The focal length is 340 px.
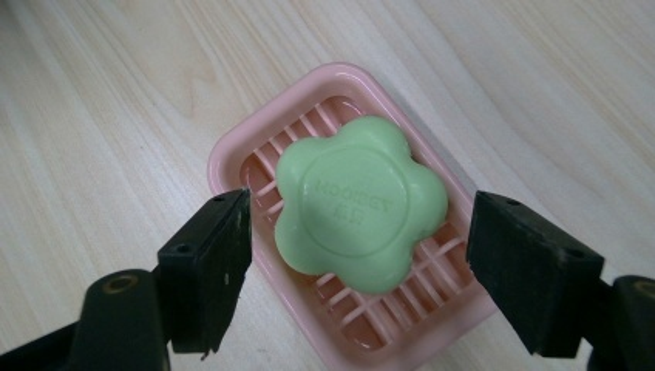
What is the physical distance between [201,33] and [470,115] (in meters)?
0.15

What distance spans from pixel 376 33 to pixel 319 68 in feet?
0.17

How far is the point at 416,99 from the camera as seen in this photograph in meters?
0.17

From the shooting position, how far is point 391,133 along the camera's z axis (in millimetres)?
122

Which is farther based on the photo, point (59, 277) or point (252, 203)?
point (59, 277)

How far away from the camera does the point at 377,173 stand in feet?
0.39

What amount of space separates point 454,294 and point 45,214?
0.22 meters

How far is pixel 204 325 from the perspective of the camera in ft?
0.22

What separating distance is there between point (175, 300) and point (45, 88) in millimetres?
209

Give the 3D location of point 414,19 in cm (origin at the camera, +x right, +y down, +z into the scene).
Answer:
(4.7, -8.8, 17.7)

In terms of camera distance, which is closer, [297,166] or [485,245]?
[485,245]

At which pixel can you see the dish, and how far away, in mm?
(234, 159), 147 mm

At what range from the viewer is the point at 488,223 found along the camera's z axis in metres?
0.09

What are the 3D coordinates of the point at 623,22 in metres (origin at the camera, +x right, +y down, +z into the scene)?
(0.147, -0.081, 0.166)

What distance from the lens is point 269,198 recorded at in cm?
14.6

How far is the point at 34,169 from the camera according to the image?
193 mm

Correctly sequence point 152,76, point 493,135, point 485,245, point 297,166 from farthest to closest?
1. point 152,76
2. point 493,135
3. point 297,166
4. point 485,245

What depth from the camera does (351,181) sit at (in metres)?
0.12

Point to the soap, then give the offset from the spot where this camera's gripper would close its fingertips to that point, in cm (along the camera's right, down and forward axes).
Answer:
[359, 203], offset (0.2, 0.0, 0.5)
